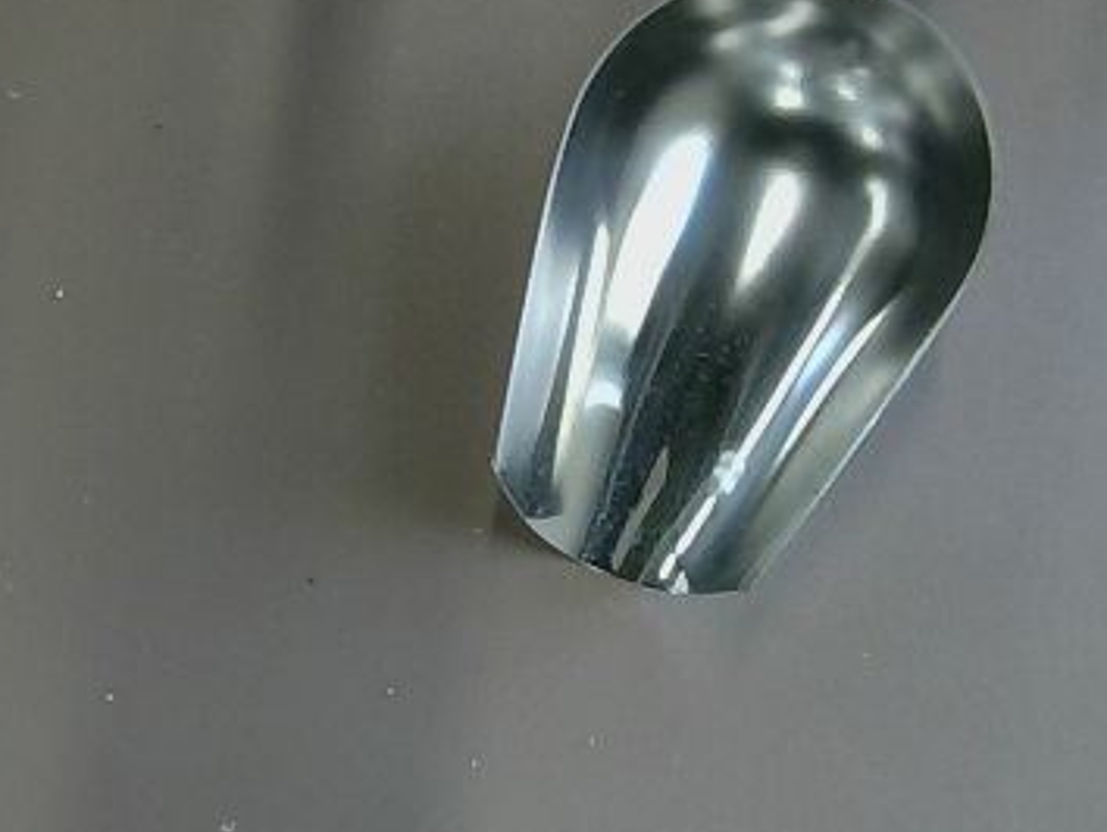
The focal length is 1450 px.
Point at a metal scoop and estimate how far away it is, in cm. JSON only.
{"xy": [773, 173], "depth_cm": 35.1}
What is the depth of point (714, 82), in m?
0.348
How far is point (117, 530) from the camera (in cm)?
36.5
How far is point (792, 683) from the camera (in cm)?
35.6
